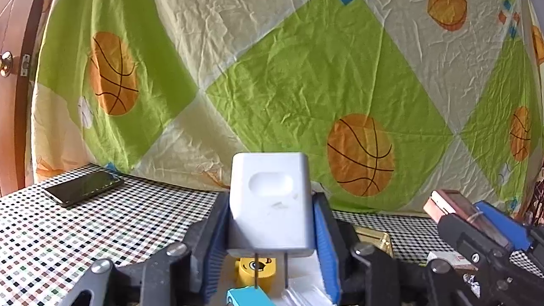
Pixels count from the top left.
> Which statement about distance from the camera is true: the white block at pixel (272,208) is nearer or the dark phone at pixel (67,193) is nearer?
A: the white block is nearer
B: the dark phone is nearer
A
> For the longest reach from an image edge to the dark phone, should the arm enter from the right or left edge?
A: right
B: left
A
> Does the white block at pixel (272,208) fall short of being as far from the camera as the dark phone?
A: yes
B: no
A
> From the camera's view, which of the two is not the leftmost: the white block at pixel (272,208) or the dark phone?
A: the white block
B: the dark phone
A
